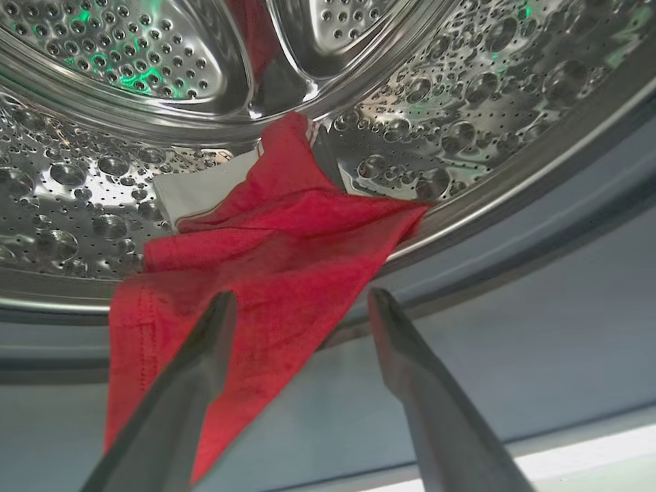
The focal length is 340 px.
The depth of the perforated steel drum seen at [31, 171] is 0.24 metres.
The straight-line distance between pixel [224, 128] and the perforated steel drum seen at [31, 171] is 0.18 metres.
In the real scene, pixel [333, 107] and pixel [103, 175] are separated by 0.23 metres, point to point.
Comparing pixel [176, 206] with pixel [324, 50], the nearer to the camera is pixel [176, 206].
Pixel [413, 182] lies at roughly 0.29 metres from the camera.
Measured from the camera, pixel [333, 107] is 0.35 metres away.
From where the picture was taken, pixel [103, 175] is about 0.28 metres away.
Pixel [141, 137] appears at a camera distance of 0.32 metres.
